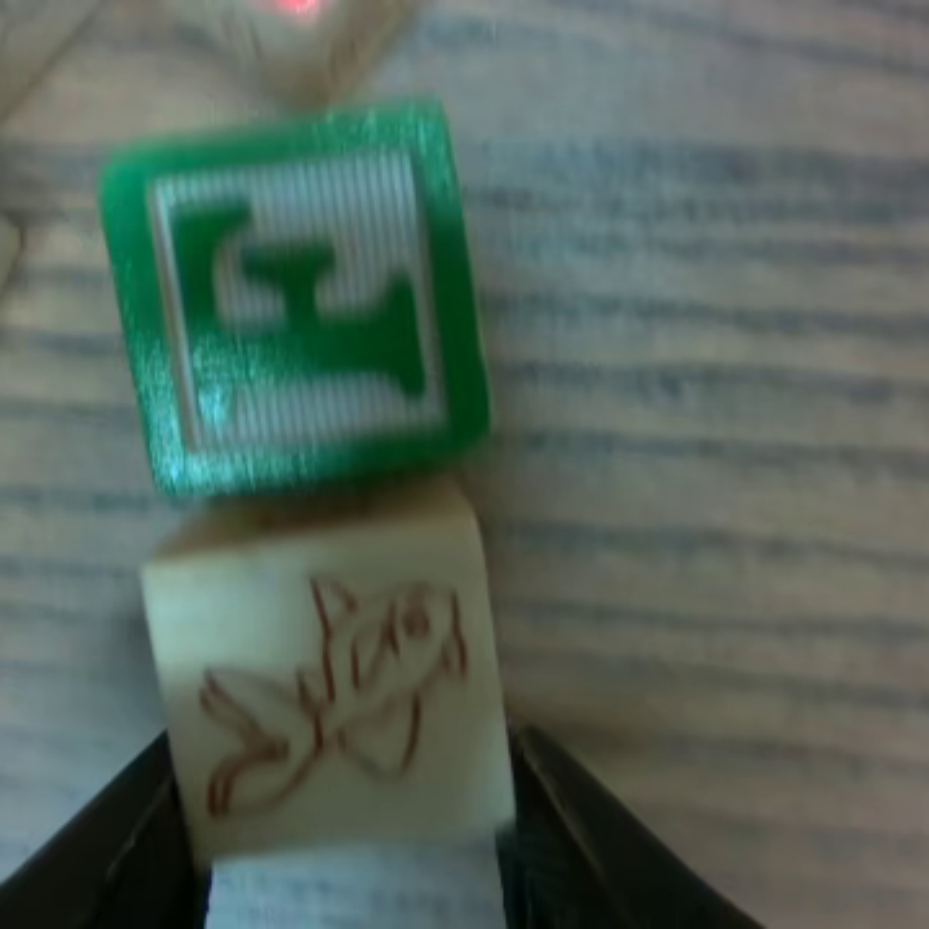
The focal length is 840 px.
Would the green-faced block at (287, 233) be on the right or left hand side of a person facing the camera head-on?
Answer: right
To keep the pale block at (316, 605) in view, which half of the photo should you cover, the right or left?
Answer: right
